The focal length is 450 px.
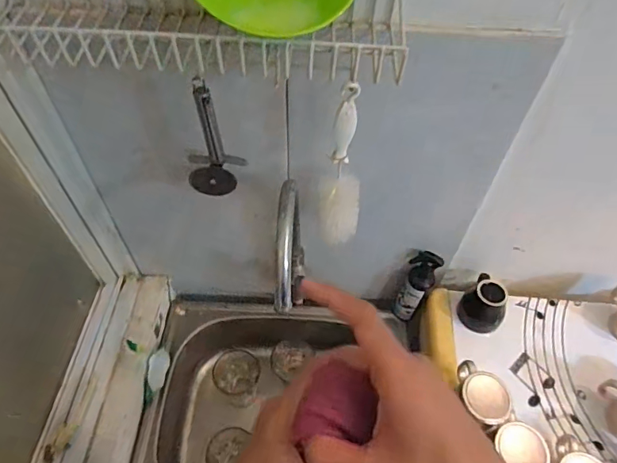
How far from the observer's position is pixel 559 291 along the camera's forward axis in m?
0.955

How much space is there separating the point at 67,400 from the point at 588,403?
2.737 feet

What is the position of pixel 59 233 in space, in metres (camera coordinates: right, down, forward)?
(-0.372, 0.003, 0.674)

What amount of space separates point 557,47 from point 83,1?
0.511 m

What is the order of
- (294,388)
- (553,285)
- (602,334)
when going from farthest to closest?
(553,285) > (602,334) > (294,388)

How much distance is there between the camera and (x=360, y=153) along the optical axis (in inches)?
25.26

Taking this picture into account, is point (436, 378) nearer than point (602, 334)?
Yes

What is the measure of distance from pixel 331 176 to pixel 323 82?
0.115 metres

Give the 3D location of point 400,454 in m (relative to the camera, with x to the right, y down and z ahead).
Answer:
(0.050, 0.122, 0.247)

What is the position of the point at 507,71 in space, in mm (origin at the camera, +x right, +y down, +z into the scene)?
(228, -182, 516)

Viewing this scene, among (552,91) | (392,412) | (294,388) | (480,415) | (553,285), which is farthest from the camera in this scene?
(553,285)

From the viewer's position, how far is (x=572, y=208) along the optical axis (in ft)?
3.197

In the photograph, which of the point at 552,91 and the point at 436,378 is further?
the point at 552,91

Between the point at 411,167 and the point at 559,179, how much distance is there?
0.525 metres

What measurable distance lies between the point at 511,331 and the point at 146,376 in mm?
662

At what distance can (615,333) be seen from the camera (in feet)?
2.643

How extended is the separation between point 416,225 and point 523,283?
1.270 feet

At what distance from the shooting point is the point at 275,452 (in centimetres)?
29.8

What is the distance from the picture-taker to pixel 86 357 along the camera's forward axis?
29.86 inches

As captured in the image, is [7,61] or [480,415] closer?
[7,61]

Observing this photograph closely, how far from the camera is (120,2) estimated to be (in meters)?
0.483

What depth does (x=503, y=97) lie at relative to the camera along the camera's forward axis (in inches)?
21.30

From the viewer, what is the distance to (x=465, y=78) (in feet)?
1.752
